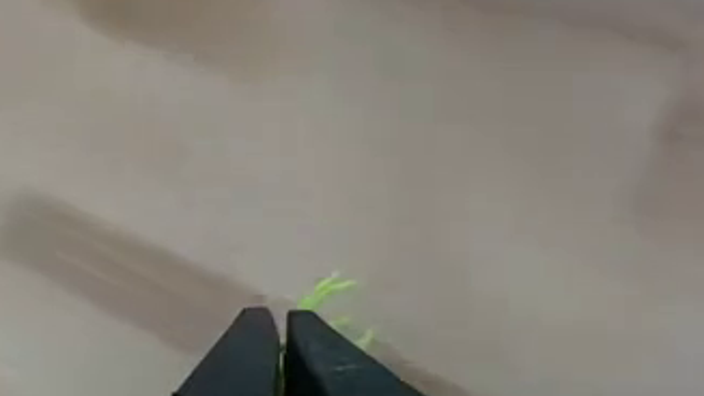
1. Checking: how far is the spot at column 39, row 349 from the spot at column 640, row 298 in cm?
12.8
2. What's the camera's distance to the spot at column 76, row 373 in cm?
14.8
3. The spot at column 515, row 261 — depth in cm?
15.1
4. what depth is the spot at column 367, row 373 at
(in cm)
8.3
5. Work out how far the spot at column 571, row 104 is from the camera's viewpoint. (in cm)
16.0
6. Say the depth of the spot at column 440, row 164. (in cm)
15.8
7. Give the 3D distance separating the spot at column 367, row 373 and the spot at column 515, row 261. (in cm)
7.5
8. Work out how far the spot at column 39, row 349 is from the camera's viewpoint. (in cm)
14.9
